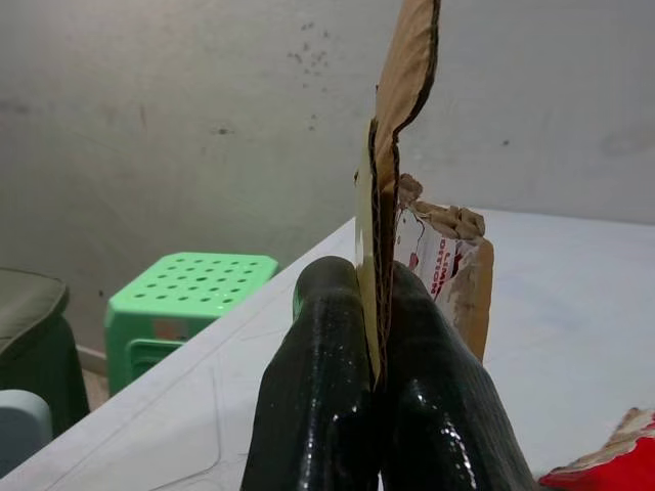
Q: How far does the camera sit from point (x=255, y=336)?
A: ~347 mm
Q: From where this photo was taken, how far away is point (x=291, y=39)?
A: ~832 mm
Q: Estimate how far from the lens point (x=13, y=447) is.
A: ~432 mm
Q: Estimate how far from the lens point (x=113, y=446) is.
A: ~235 mm
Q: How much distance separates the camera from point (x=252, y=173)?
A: ~929 mm
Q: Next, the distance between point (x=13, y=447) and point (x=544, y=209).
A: ~936 mm
